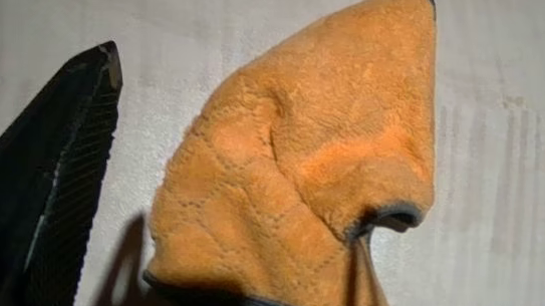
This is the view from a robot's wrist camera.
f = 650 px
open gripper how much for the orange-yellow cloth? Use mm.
119 millimeters

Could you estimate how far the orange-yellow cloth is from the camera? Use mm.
313 millimeters

